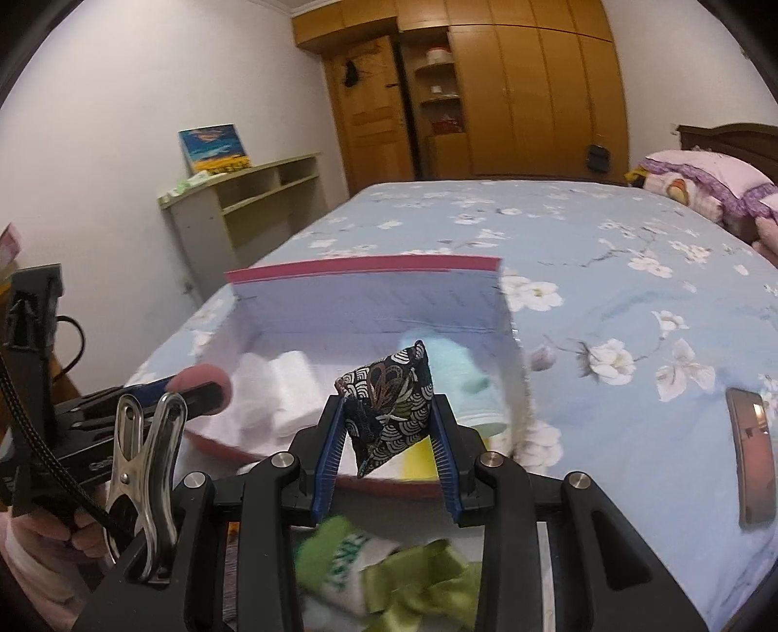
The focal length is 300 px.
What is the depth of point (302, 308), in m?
0.306
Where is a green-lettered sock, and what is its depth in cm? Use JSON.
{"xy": [340, 569], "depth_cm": 11.9}
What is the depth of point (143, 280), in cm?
107.8
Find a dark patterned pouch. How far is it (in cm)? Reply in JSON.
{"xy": [389, 405], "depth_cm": 11.0}
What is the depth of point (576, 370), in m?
0.225
